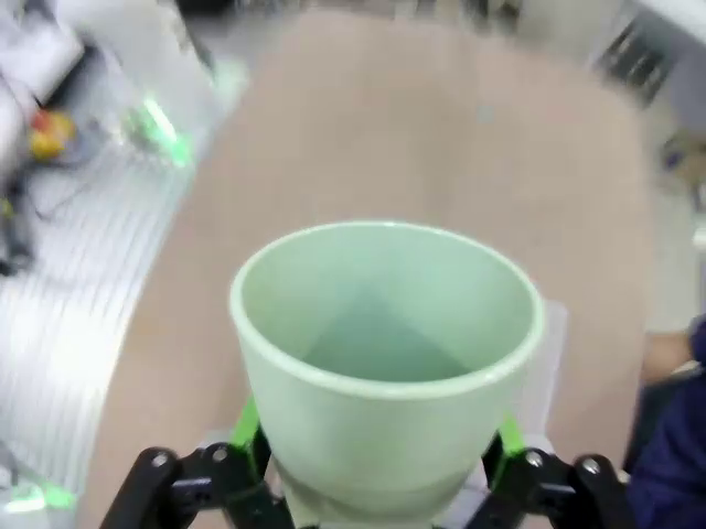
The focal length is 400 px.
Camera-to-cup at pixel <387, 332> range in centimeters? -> Roughly 13.7 cm.
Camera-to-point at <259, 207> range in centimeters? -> Roughly 44.9 cm.
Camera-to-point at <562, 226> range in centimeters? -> Roughly 39.0 cm.
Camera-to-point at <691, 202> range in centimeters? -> Roughly 114.2 cm.
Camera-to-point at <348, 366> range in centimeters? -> Roughly 14.0 cm.
